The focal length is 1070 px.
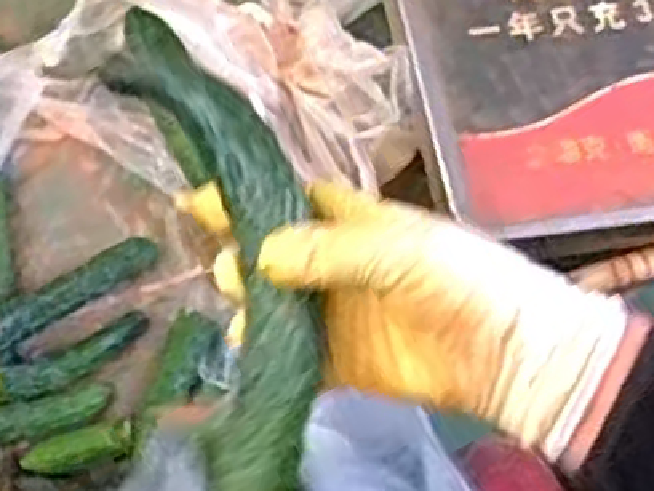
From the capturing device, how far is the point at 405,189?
0.87m

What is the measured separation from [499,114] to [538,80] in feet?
0.14

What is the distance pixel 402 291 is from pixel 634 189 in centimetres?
46.7

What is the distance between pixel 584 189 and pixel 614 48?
0.12 meters

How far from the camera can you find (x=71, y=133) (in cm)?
85.7

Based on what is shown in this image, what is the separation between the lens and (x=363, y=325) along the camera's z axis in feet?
1.49

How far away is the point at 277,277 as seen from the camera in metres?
0.42

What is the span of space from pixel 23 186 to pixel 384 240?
50.4cm

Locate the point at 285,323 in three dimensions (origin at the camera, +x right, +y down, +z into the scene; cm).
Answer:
(-1.7, 3.1, 42.5)

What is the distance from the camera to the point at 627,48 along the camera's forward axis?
86.5 centimetres

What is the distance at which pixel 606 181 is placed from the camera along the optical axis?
83.4cm

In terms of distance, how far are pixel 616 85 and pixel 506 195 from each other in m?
0.12

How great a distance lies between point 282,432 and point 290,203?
0.09 meters

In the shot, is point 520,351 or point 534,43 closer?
point 520,351

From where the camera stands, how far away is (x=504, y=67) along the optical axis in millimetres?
846

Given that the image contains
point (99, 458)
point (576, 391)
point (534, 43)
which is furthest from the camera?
point (534, 43)

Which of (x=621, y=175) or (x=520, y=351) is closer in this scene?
(x=520, y=351)

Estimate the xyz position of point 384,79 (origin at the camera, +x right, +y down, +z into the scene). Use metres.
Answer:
(0.043, -0.128, 0.854)

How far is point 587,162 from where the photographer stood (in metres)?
0.83

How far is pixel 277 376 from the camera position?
42.2 centimetres

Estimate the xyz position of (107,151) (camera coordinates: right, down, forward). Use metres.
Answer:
(-0.177, -0.076, 0.857)

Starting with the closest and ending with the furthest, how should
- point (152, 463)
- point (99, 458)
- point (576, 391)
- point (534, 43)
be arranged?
point (576, 391) → point (152, 463) → point (99, 458) → point (534, 43)

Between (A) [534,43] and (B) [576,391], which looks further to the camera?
(A) [534,43]
